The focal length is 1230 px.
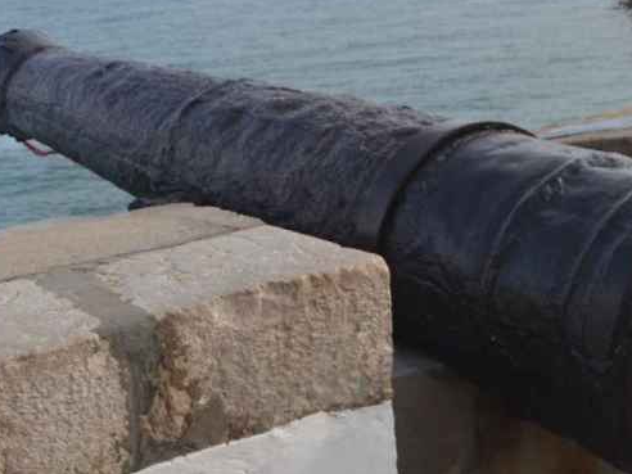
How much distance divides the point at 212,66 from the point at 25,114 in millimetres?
43746

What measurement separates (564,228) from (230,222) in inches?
26.0

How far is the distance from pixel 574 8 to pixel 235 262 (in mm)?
63949

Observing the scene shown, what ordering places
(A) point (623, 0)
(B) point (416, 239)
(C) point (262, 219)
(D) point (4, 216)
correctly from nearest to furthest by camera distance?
(B) point (416, 239) → (C) point (262, 219) → (D) point (4, 216) → (A) point (623, 0)

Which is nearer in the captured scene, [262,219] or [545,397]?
[545,397]

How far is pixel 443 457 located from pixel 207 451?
0.98 m

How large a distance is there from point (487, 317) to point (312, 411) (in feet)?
1.90

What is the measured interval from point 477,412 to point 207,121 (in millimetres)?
1337

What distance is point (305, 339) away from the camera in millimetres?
2023

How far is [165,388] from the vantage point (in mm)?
1882

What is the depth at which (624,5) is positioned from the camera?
205 ft

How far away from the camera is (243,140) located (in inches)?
135

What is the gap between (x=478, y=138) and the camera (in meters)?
2.86

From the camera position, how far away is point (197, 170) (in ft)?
12.0

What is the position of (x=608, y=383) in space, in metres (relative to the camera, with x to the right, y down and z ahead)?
(0.52, 0.26, 2.27)

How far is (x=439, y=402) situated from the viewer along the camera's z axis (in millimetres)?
2757

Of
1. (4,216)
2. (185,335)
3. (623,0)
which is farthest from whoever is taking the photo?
(623,0)

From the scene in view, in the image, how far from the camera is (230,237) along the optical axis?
2.31 meters

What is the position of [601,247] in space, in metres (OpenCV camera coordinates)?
(0.52, 0.02, 2.29)

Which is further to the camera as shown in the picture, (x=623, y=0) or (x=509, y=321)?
(x=623, y=0)

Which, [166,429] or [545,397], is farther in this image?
[545,397]

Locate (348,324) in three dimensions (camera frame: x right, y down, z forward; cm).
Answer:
(5, 15, 208)

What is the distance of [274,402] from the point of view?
6.59 feet
